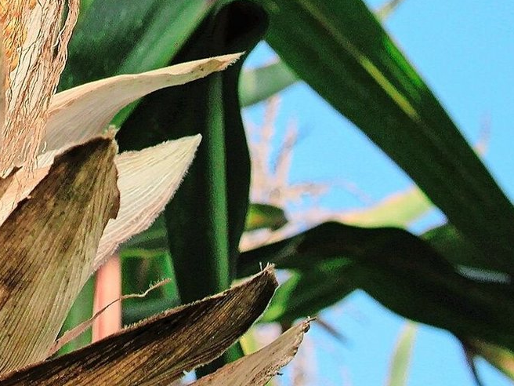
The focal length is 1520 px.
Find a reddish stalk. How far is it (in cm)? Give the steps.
Location: (107, 299)
Endpoints: (103, 338), (113, 256)
Size in pixels = sqrt((113 - 103)^2 + (338 - 256)^2) = 83 px
Actual size: about 3.3 cm
Distance = focal length * actual size / size in pixels = 1520 * 3.3 / 83 = 60.4 cm
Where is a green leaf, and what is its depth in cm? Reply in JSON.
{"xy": [166, 115], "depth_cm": 64.8}
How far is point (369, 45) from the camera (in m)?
0.713
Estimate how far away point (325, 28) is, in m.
0.724
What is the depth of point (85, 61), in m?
0.642
